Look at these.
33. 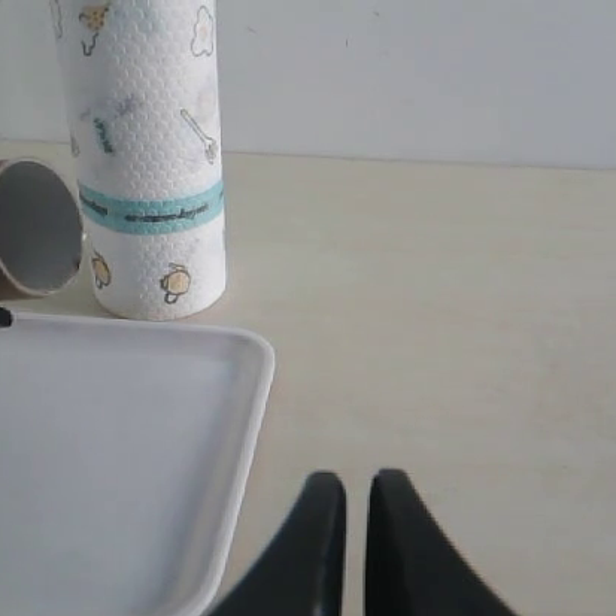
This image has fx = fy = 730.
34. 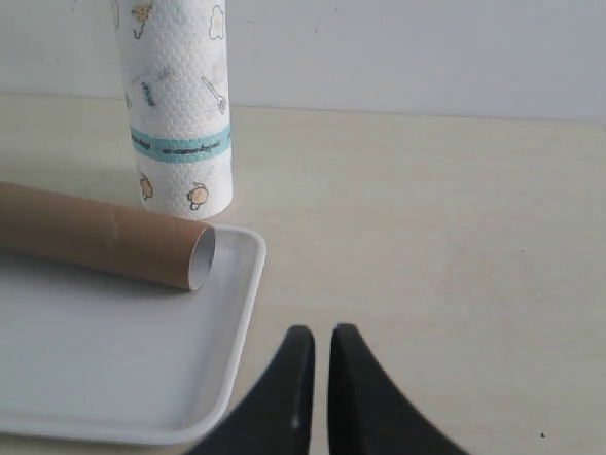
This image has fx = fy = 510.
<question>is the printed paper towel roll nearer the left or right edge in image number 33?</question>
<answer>left</answer>
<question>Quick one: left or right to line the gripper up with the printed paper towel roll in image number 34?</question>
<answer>left</answer>
